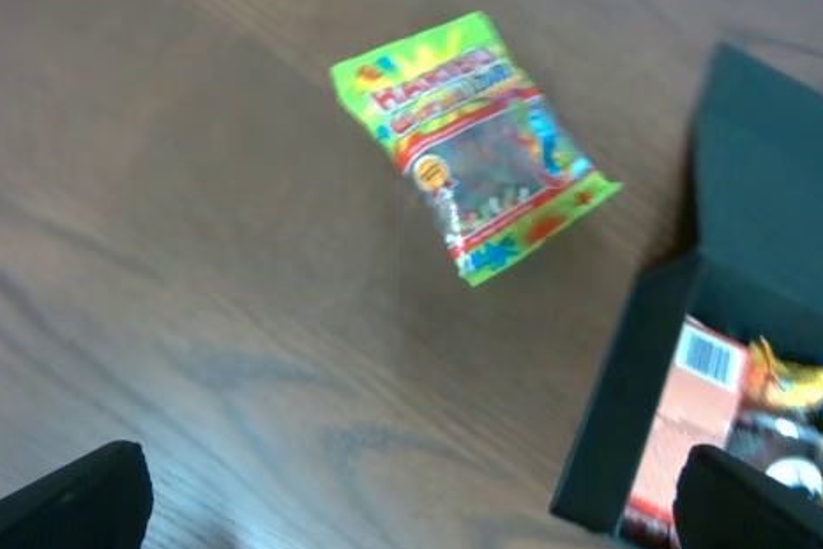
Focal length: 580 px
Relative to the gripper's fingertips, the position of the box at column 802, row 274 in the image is higher.
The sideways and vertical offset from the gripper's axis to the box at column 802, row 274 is 25.6 cm to the right and 9.1 cm down.
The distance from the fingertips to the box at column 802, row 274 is 37.7 cm.
